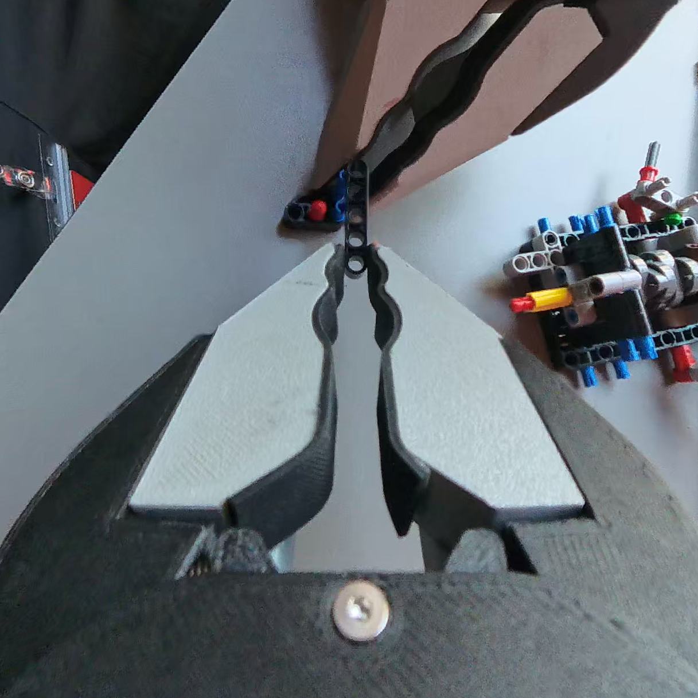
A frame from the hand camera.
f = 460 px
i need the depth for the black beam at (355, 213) Maybe 150 mm.
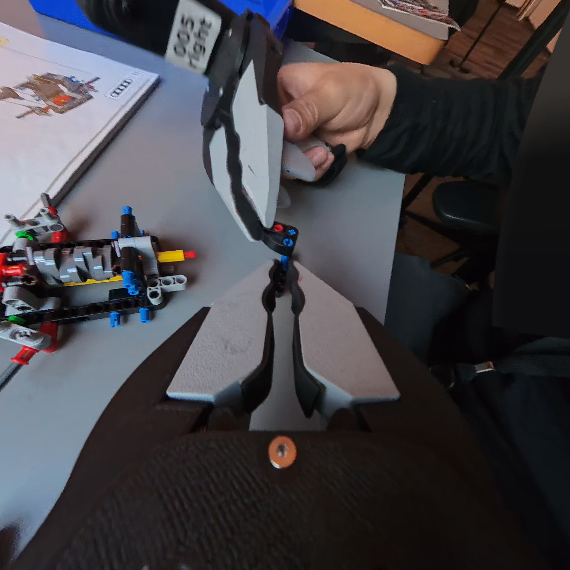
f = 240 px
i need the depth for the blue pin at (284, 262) Maybe 132 mm.
